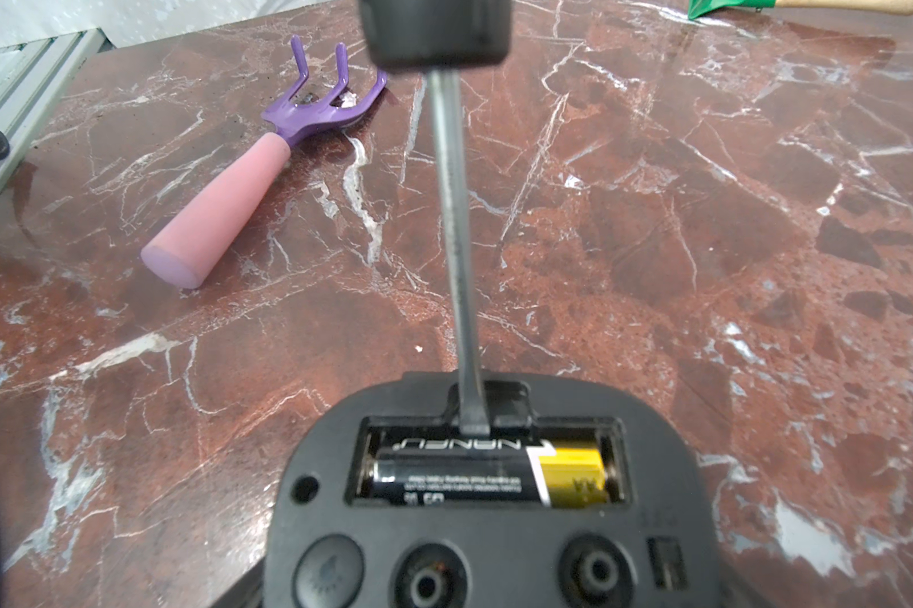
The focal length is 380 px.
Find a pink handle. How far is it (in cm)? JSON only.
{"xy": [182, 254], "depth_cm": 17.9}
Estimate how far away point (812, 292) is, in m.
0.161
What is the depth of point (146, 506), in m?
0.136
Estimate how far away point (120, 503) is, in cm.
13.7
